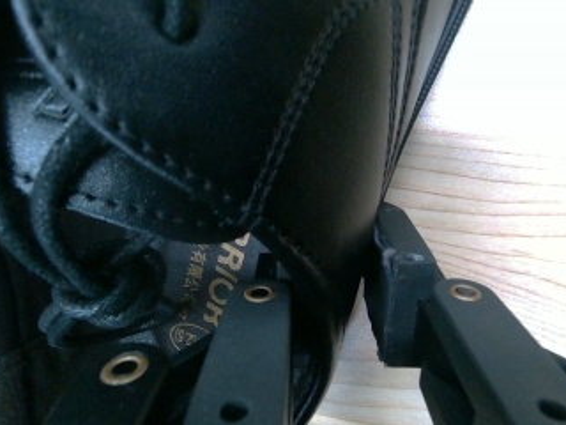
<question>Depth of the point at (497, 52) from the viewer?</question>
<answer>0.111 metres</answer>
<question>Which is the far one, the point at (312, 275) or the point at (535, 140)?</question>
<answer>The point at (535, 140)</answer>
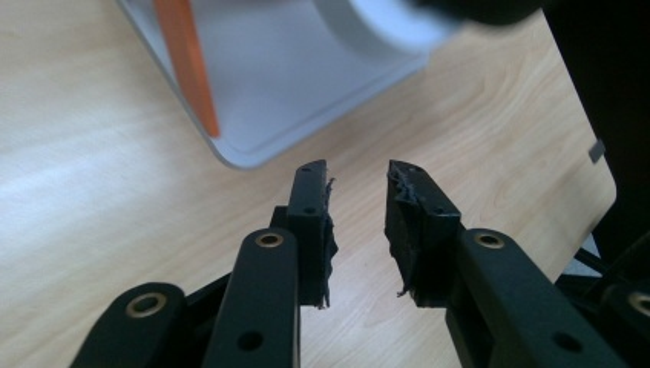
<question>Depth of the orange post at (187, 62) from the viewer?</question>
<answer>0.179 metres</answer>
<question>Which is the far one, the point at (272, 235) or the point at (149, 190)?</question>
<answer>The point at (149, 190)</answer>
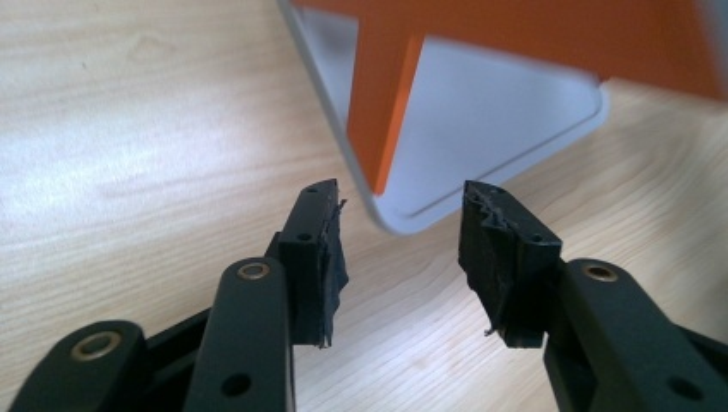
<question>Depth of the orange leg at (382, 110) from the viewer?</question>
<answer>0.164 metres</answer>
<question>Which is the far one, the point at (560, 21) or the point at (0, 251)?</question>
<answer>The point at (0, 251)</answer>
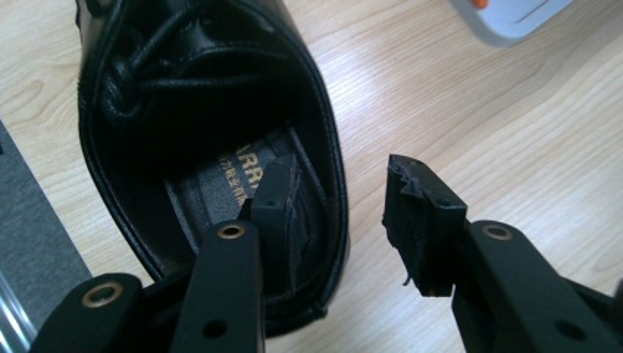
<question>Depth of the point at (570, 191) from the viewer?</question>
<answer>0.207 metres</answer>
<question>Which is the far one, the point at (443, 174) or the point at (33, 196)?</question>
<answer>The point at (33, 196)</answer>
